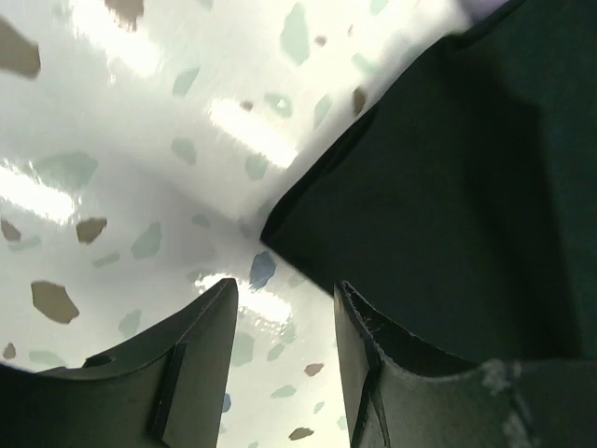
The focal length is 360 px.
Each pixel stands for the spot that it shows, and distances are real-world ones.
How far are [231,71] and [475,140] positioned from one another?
13.3 cm

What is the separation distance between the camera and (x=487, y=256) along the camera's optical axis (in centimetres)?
22.3

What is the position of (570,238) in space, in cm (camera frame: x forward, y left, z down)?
(25.2, -18.6, 0.8)

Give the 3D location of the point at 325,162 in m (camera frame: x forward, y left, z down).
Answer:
(0.170, -0.010, -0.030)

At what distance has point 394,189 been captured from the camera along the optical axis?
0.186 m

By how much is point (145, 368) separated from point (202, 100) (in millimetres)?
110

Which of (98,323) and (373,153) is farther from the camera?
(373,153)

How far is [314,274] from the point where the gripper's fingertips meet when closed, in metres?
0.038

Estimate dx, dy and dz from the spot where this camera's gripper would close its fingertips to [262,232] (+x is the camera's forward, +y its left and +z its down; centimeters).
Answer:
(2.0, 1.1, -2.2)

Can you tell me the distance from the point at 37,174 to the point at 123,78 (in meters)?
0.046

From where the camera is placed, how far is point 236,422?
0.193 meters

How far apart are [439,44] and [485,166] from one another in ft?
0.237

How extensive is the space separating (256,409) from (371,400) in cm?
14.7

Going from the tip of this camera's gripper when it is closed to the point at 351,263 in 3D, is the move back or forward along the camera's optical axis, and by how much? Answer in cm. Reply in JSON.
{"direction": "forward", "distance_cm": 4.1}

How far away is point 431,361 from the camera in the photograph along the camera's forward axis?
7.0cm

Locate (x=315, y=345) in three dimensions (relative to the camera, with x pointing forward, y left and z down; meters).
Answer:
(0.199, -0.006, 0.065)

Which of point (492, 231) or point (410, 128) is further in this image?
point (492, 231)

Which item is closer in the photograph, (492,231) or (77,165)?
(77,165)

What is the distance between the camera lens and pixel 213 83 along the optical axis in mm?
142

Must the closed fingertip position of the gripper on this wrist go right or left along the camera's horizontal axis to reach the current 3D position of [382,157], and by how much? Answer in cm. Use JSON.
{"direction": "right", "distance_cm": 4.7}

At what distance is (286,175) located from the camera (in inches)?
6.47

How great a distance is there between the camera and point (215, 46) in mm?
139

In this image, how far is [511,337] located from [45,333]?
27.3 centimetres

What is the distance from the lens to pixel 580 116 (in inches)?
8.73

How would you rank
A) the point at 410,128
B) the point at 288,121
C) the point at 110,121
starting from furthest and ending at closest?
1. the point at 410,128
2. the point at 288,121
3. the point at 110,121

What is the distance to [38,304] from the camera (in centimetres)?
14.2

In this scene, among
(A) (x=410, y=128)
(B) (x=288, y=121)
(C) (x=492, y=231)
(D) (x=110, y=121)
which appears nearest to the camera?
(D) (x=110, y=121)
